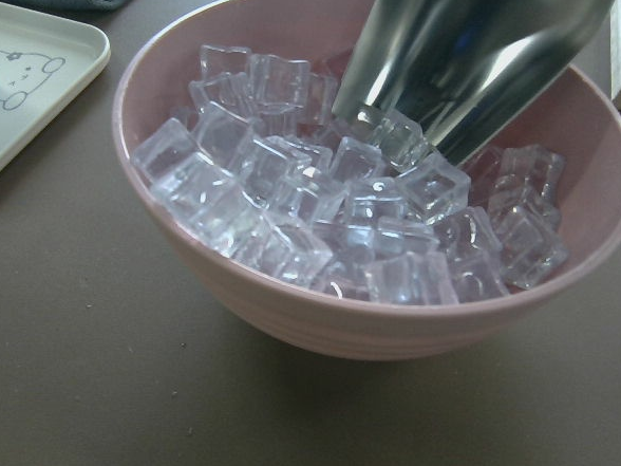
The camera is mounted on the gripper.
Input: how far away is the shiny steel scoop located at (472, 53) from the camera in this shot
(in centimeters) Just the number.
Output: 20
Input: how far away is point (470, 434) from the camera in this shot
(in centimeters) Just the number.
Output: 22
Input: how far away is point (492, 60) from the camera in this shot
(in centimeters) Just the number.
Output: 20
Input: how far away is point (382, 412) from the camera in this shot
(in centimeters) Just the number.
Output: 22
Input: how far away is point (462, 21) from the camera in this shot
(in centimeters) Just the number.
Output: 19
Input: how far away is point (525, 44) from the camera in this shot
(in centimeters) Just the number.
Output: 19
